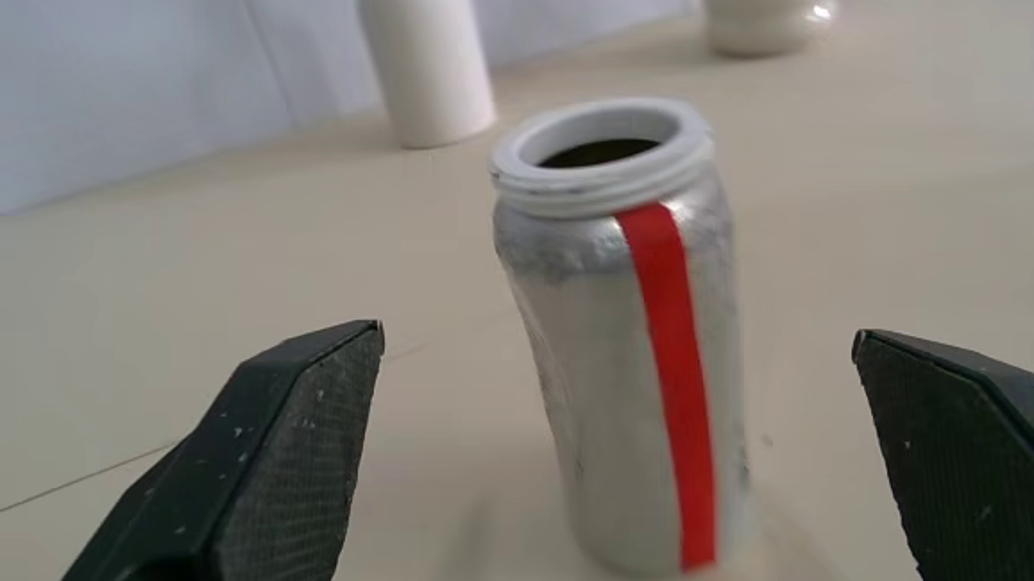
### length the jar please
118 mm.

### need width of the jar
47 mm.

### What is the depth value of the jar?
144 mm.

